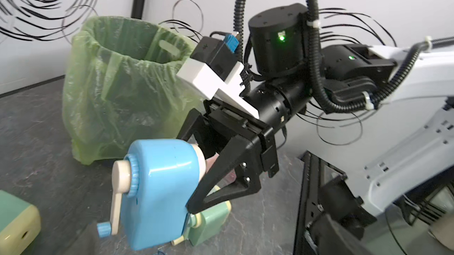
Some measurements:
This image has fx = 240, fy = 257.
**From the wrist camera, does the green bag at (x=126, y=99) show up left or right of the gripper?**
left

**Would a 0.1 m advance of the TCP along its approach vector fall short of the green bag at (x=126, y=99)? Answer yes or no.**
yes

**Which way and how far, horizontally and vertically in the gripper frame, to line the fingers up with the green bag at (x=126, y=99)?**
0.119 m left; 0.069 m down

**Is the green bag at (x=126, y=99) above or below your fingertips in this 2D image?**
above

